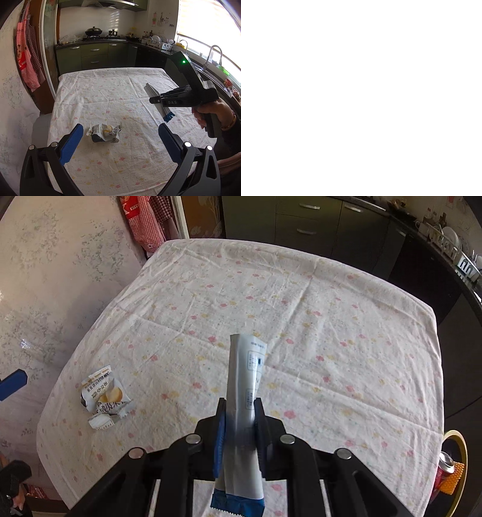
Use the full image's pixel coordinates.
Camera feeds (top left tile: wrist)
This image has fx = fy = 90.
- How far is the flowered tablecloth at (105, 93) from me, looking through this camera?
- 34.2 centimetres from the camera.
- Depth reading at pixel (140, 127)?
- It's 24.5 centimetres away.
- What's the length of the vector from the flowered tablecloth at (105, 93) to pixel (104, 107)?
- The distance is about 7.1 centimetres.
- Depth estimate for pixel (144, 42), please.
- Looks like 143.8 centimetres.
